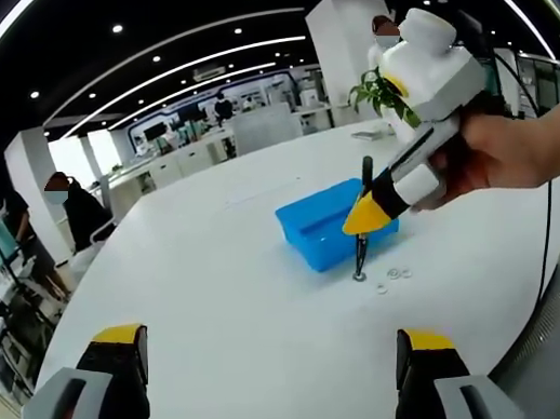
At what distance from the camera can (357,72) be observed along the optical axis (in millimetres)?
2608

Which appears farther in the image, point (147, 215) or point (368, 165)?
point (147, 215)

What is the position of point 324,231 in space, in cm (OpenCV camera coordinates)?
(7.4, 3.6, 37.1)

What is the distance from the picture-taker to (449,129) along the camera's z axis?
0.376 ft

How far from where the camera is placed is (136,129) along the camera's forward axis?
461.7 centimetres

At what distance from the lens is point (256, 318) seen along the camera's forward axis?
0.846ft

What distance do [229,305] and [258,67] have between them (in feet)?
18.991

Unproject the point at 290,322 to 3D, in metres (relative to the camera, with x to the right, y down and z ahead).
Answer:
(0.013, 0.130, 0.241)

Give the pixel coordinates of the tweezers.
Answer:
(359, 257)

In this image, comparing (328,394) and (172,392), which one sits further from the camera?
(172,392)

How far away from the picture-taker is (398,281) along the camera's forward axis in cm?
24.5

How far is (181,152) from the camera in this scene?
2444mm

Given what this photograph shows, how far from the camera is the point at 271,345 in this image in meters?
0.218

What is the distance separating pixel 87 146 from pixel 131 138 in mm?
1317

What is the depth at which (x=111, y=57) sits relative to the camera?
2.242 m

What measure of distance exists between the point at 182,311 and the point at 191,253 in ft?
0.506

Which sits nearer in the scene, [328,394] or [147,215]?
[328,394]

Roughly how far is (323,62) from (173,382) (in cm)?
404.1
